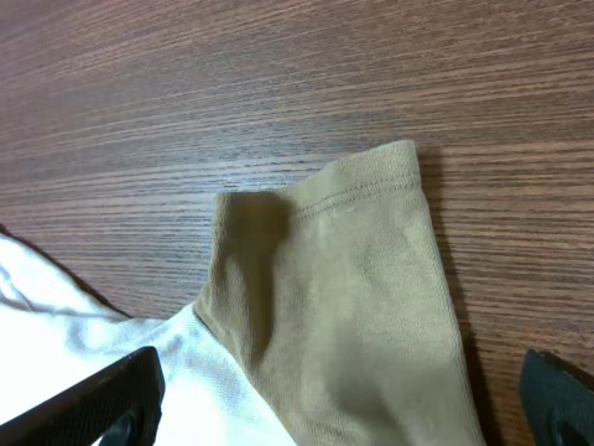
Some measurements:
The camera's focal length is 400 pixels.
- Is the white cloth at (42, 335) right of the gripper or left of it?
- Left
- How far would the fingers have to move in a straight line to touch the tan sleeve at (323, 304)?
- 3.9cm
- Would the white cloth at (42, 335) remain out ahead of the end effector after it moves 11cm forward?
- No
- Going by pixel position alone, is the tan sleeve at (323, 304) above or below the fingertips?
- Above
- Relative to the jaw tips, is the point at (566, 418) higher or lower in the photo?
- Lower
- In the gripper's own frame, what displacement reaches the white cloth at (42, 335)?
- Left 13.6cm / down 4.6cm / forward 6.5cm
